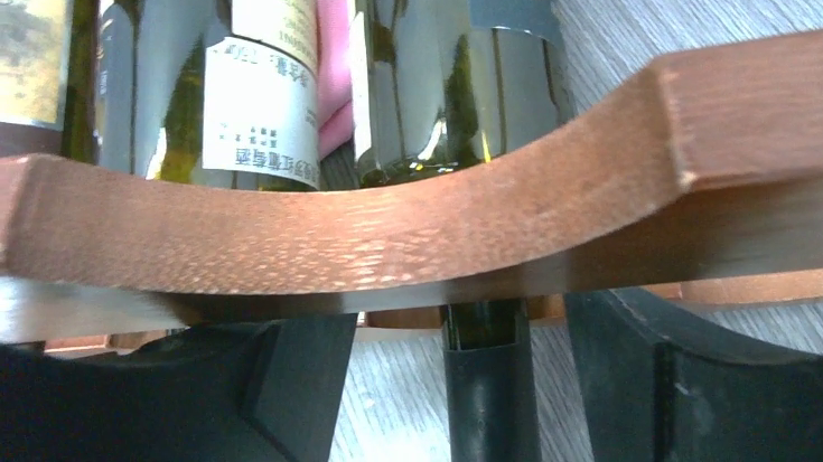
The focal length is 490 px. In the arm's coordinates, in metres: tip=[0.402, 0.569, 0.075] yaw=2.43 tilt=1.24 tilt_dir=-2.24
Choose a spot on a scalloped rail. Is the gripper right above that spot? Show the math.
Scalloped rail: at (776, 137)
Where the gripper would land: (478, 287)
Error right in the image ≈ 0.046 m
Error up in the image ≈ -0.016 m (measured in the arm's xy plane; from this camera angle, the point appears above the landing spot)
Image right, in the arm's axes = (cos(yaw), sin(yaw)) = (cos(2.43), sin(2.43)) = (-0.757, 0.653)
Image up, in the arm's axes = (-sin(yaw), cos(yaw)) = (-0.653, -0.757)
Move = error right · image right + error up · image up = 0.046 · (-0.757, 0.653) + (-0.016) · (-0.653, -0.757) = (-0.024, 0.042) m
Goal = tip + move = (0.402, 0.569) + (-0.024, 0.042) = (0.378, 0.611) m
Distance to move = √((-0.024)² + 0.042²) = 0.048 m
Lined up (within 0.02 m)? 0.048 ≥ 0.02, so no
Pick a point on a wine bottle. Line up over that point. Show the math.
Wine bottle: at (459, 95)
Where the gripper would land: (478, 287)
Error right in the image ≈ 0.005 m (measured in the arm's xy plane; from this camera angle, the point appears left of the landing spot)
Error up in the image ≈ 0.035 m
Image right, in the arm's axes = (cos(yaw), sin(yaw)) = (cos(2.43), sin(2.43)) = (-0.757, 0.653)
Image up, in the arm's axes = (-sin(yaw), cos(yaw)) = (-0.653, -0.757)
Move = error right · image right + error up · image up = 0.005 · (-0.757, 0.653) + 0.035 · (-0.653, -0.757) = (-0.027, -0.023) m
Goal = tip + move = (0.402, 0.569) + (-0.027, -0.023) = (0.375, 0.546) m
Distance to move = √((-0.027)² + (-0.023)²) = 0.035 m
Lined up to begin with (within 0.02 m)? 0.035 ≥ 0.02, so no
